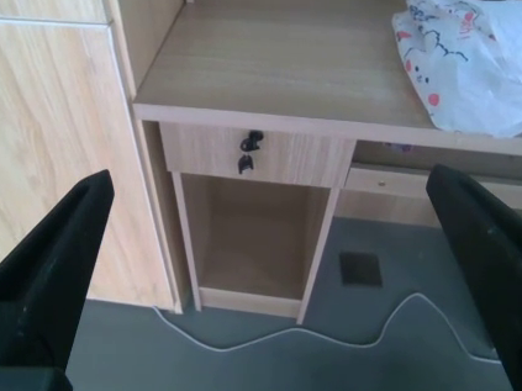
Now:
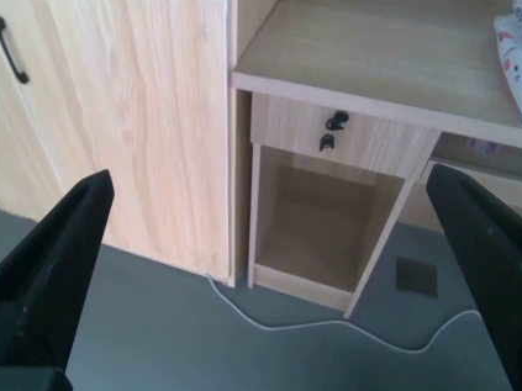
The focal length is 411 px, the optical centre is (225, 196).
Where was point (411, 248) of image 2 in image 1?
[351, 241]
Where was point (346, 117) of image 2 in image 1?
[260, 136]
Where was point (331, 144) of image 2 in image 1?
[250, 165]
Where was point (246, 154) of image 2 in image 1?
[166, 183]
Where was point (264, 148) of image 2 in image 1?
[184, 175]
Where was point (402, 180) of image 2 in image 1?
[328, 189]
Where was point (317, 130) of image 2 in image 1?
[234, 152]
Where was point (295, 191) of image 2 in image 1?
[230, 204]
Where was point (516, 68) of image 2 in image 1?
[417, 69]
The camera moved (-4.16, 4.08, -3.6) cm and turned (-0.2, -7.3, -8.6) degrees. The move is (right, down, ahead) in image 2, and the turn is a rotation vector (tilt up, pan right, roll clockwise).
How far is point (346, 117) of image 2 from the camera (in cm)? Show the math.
In image 1: (260, 136)
Lens distortion: small
With the camera's turn undone = (260, 136) rotated by (0.2, 7.3, 8.6) degrees = (322, 143)
Shift in y = 143 − 117 = 26 px
Pixels from centre = 143 − 196 = -53 px
Depth = (focal length × move down − pixels from centre × move ahead) ÷ shift = (411 × 4.08 − (-53) × (-3.6)) ÷ 26 = (1676.88 − 190.8) ÷ 26 = 1486.08 ÷ 26 = 57.2 cm
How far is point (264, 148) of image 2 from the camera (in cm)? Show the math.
In image 1: (184, 175)
Lens distortion: small
With the camera's turn undone = (184, 175) rotated by (0.2, 7.3, 8.6) degrees = (240, 172)
Shift in x = 240 − 264 = -24 px
Pixels from centre = 240 − 225 = 15 px
Depth = (focal length × move right − pixels from centre × move ahead) ÷ shift = (411 × (-4.16) − 15 × (-3.6)) ÷ (-24) = (-1709.76 − (-54)) ÷ (-24) = -1655.76 ÷ (-24) = 69.0 cm
